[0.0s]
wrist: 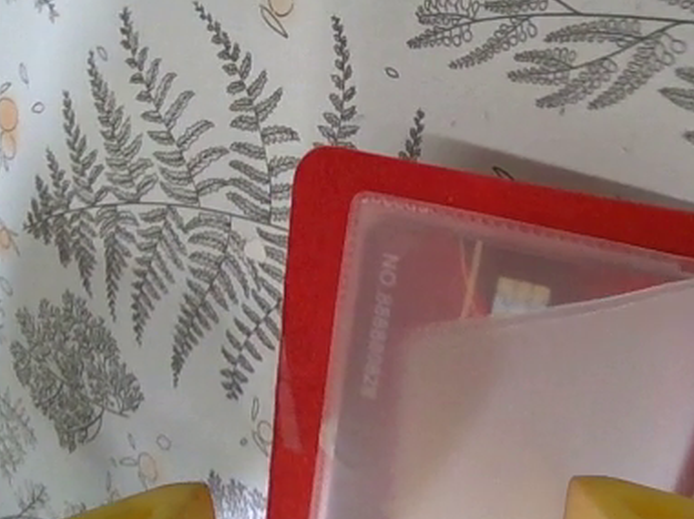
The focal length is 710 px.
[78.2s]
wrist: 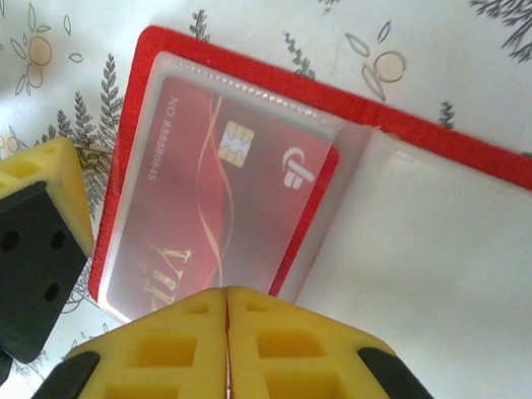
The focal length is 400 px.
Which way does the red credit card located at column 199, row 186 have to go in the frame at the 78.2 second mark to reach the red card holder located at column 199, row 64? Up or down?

up

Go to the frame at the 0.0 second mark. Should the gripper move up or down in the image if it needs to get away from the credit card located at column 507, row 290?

down

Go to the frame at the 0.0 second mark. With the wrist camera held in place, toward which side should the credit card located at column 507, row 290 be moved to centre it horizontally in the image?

left

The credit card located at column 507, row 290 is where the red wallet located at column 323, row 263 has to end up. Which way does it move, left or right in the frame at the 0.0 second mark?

right

